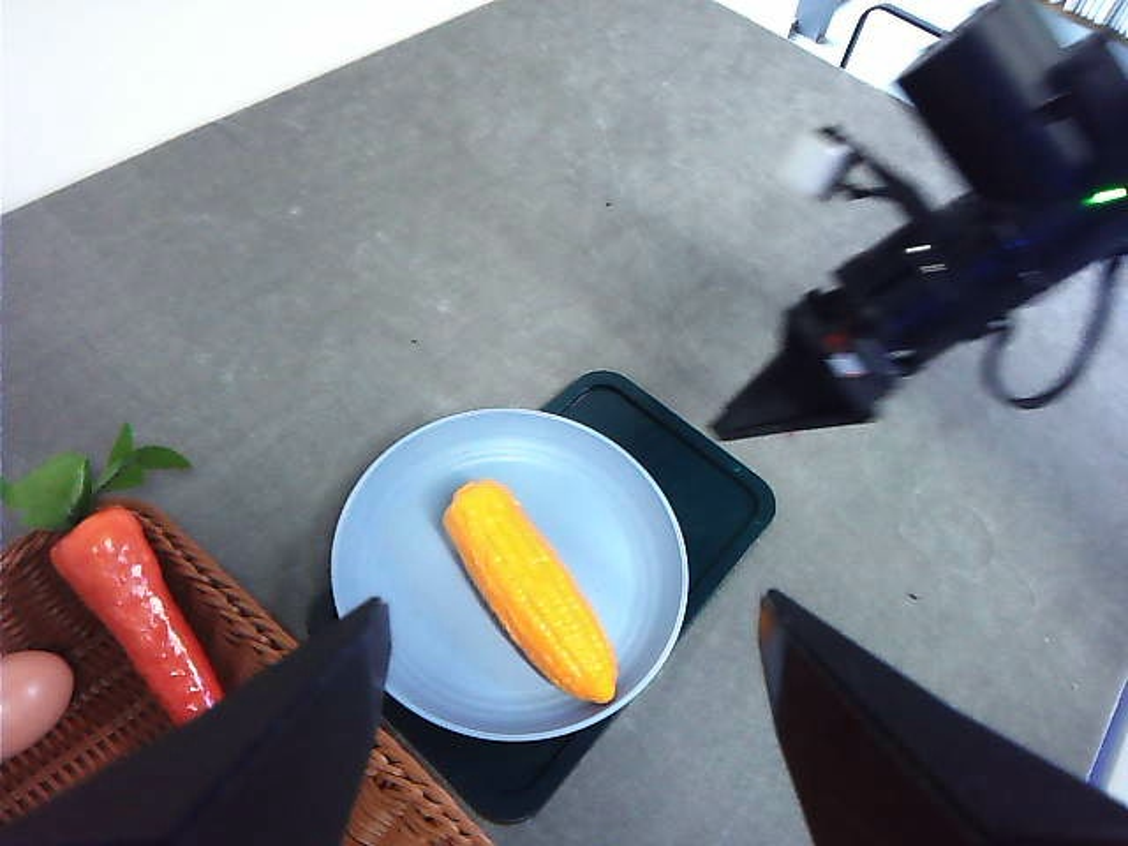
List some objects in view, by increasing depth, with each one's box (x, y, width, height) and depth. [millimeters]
brown egg: [0, 650, 74, 110], 367 mm
red chili pepper: [51, 506, 171, 218], 374 mm
brown woven basket: [0, 501, 490, 345], 396 mm
yellow corn cob: [444, 479, 173, 224], 438 mm
light blue plate: [331, 409, 358, 331], 444 mm
black tray: [384, 372, 392, 451], 532 mm

